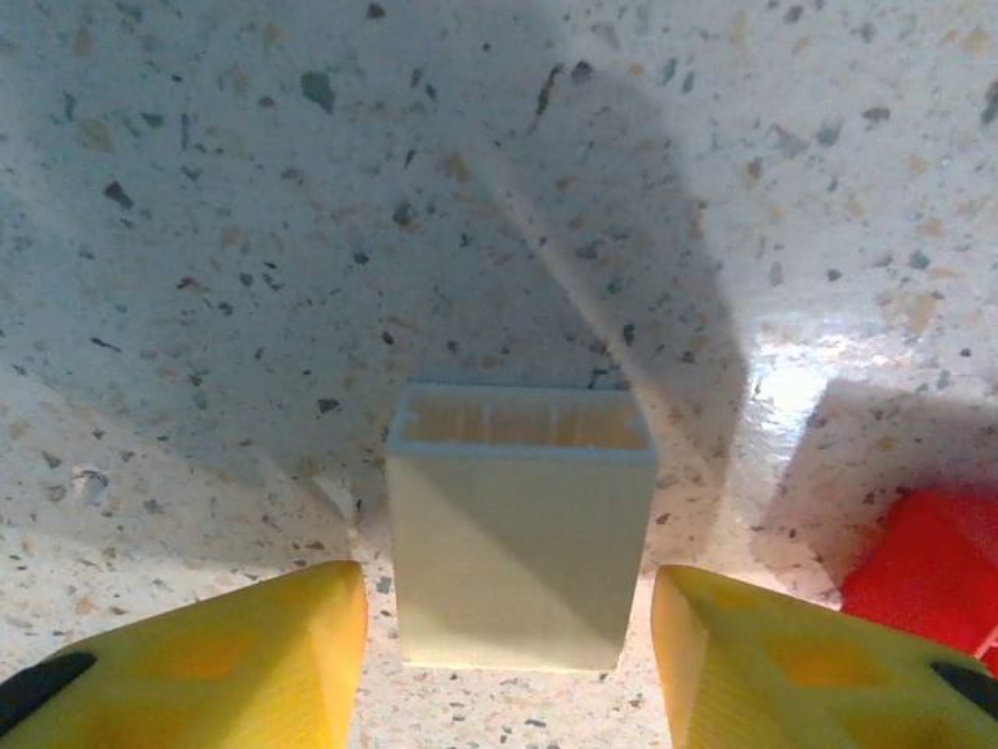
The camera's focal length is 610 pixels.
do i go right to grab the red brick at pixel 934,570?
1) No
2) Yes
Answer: 2)
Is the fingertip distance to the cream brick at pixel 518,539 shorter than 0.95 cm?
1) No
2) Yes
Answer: 1)
